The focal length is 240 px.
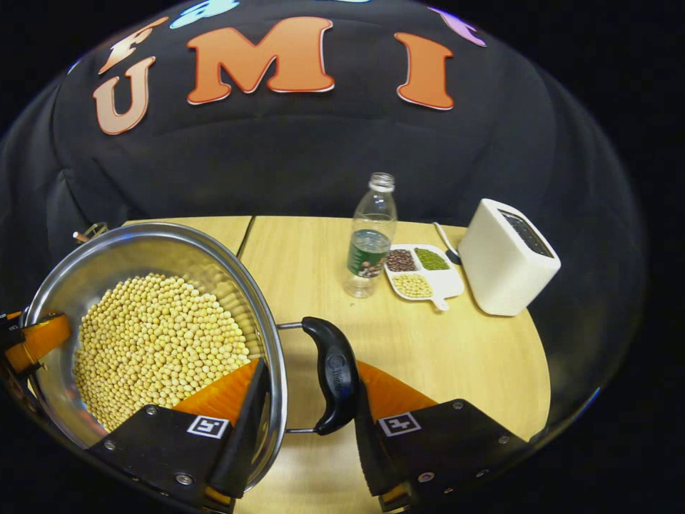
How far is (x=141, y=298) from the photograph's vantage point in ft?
0.512

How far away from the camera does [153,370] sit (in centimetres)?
11.8

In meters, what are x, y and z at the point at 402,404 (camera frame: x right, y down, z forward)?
(0.030, 0.069, 0.080)

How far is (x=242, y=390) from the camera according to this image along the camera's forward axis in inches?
3.38

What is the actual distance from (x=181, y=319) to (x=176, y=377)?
0.190 feet

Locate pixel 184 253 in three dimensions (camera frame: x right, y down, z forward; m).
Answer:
(-0.123, -0.007, 0.156)

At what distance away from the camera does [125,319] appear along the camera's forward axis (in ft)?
0.452

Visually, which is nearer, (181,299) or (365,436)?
(365,436)

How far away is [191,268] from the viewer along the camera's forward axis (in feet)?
0.544

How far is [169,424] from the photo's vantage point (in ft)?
0.142

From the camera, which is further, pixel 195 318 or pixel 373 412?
pixel 195 318

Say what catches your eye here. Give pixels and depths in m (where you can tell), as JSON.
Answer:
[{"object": "plastic bottle", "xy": [369, 235]}, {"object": "pot", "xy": [128, 253], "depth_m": 0.148}, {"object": "wooden table", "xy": [456, 357]}, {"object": "white box-shaped appliance", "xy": [506, 257]}]

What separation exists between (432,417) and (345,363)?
0.058 m

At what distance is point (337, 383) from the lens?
4.04 inches

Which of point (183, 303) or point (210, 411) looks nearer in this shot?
point (210, 411)

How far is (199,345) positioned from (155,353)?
1.64 inches

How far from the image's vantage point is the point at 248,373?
0.104 metres

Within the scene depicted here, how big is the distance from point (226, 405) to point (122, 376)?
0.459 feet
